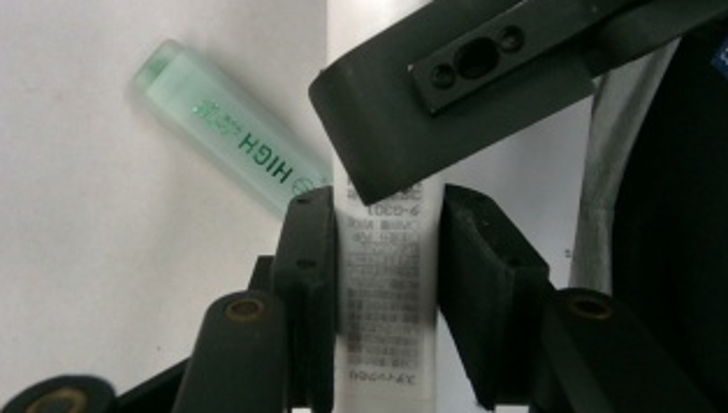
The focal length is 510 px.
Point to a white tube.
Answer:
[379,22]

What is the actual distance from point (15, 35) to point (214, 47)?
0.219 feet

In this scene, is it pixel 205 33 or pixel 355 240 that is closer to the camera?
pixel 355 240

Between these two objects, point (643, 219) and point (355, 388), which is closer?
point (355, 388)

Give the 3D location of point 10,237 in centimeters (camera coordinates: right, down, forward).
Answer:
(-12.1, 1.1, 16.7)

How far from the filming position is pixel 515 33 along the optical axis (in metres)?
0.071

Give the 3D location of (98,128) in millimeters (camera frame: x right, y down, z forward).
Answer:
(-91, -27, 168)

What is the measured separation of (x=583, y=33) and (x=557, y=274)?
0.136 m

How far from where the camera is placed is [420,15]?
6.4 cm

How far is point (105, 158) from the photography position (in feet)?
0.554

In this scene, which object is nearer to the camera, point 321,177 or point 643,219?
point 321,177

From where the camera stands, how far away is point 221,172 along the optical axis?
174 millimetres

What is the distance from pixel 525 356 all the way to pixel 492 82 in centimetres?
4.2

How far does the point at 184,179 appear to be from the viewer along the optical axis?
17.2 cm

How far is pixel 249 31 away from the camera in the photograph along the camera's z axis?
6.75 inches

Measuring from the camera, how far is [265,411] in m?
0.054

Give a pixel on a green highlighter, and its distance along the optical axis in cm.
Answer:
[233, 128], 15.8 cm

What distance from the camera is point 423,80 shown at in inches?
2.79

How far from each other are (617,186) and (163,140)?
246 mm
